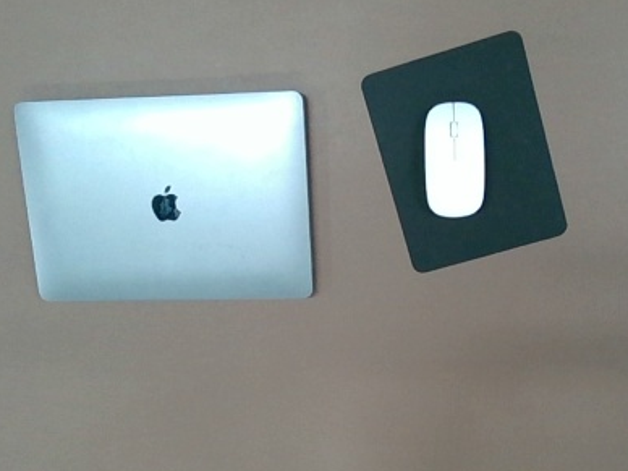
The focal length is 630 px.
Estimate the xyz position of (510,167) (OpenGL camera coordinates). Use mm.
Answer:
(199, 69, -622)

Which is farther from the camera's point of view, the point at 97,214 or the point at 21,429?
the point at 21,429

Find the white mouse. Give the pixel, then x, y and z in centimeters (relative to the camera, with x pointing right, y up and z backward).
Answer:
(452,159), at (13.6, 7.4, -60.9)

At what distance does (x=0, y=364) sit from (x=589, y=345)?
2.156ft

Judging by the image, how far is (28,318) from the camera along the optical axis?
0.733 meters

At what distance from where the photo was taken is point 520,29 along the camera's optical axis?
0.605 meters

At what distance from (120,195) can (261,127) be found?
0.551 feet

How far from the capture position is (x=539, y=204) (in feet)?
2.037

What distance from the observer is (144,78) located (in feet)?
2.220

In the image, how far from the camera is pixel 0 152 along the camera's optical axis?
71.4 cm

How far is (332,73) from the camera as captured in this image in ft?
2.108

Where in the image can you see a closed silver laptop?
[169,196]

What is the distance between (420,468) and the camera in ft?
2.222

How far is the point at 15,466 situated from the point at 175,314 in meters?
0.279

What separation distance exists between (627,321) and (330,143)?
1.181 feet

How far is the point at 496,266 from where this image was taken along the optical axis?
0.636m

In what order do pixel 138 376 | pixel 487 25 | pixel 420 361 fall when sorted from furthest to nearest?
pixel 138 376, pixel 420 361, pixel 487 25

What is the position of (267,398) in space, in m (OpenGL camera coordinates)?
(-0.050, -0.182, -0.697)

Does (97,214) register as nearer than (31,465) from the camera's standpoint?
Yes
